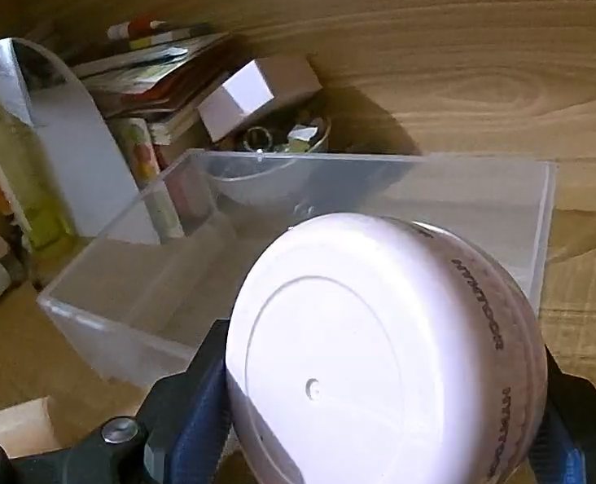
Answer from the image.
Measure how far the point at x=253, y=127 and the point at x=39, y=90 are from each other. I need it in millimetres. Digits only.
190
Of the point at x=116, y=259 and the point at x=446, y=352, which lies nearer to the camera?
point at x=446, y=352
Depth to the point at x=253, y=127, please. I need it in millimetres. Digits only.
382
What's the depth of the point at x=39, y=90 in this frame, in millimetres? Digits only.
371
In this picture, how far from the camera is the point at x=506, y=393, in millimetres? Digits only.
69
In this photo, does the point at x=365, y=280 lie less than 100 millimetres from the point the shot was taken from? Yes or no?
Yes
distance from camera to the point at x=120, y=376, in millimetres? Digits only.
303
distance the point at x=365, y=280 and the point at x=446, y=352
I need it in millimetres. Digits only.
17
